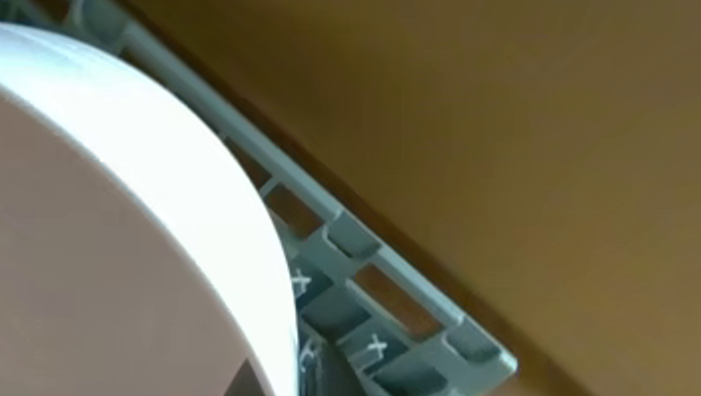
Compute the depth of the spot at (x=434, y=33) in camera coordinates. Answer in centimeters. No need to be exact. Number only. 43
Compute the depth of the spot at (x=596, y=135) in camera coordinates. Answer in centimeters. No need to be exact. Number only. 44
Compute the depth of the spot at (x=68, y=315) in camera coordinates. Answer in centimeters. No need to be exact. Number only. 13
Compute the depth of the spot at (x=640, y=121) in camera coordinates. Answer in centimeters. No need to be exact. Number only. 42
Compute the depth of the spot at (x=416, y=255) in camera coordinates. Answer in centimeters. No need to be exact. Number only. 54
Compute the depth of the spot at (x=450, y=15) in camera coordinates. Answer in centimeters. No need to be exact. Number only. 42
